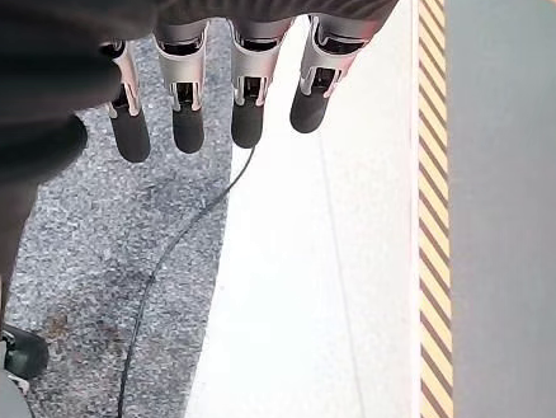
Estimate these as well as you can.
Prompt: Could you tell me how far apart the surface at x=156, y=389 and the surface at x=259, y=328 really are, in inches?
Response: ~7.5 inches

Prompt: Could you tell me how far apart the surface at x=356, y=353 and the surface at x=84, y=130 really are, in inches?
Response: ~29.1 inches

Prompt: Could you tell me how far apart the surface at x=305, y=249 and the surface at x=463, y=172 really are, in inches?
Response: ~19.7 inches

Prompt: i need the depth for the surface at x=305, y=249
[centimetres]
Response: ~74.0 centimetres

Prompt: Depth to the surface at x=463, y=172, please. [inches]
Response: ~40.5 inches

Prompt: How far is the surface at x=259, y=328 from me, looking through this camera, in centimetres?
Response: ~65.2 centimetres

